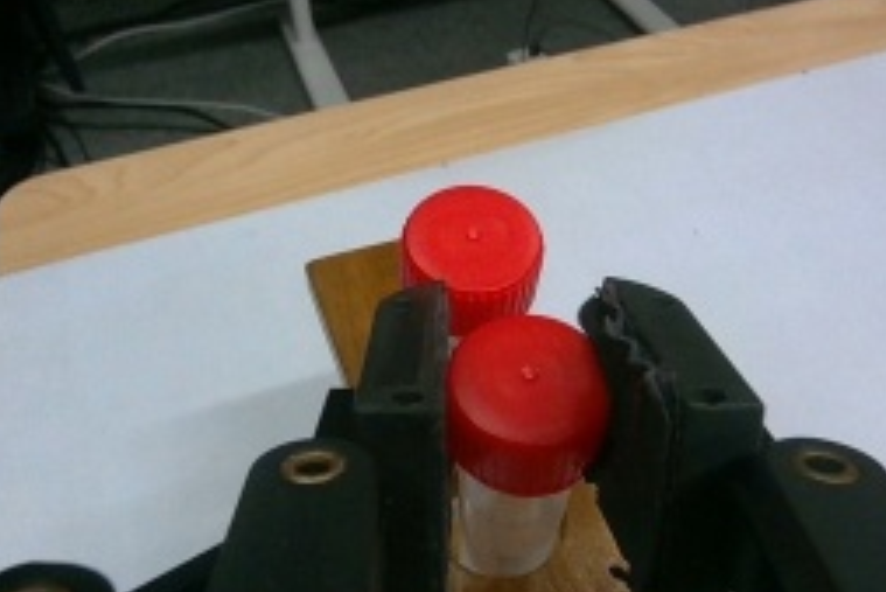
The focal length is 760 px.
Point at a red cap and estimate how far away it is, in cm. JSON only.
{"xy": [527, 383], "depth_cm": 8.5}
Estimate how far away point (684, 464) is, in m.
0.07
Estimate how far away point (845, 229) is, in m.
0.31
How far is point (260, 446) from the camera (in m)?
0.24
